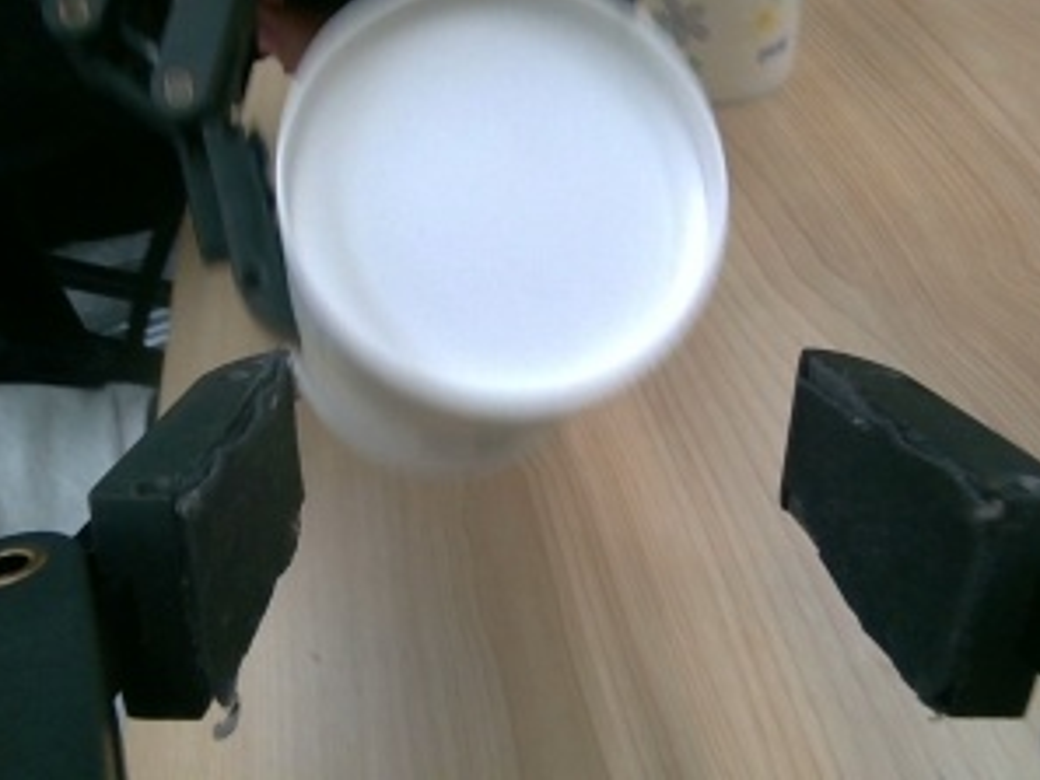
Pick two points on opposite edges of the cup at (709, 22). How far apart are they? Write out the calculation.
Physical size ≈ 5.1 cm
Edge pixels: (660, 22), (796, 22)
Size in the image = 796 − 660 = 136 px
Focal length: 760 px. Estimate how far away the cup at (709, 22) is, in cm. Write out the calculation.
Depth = focal length × physical size / size in the image = 760 × 5.1 / 136 = 28.5 cm
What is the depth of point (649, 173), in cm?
10.2
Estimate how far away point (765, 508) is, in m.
0.210
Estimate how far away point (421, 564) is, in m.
0.230
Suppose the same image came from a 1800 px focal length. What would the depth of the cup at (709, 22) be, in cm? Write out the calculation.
Depth = focal length × physical size / size in the image = 1800 × 5.1 / 136 = 67.5 cm
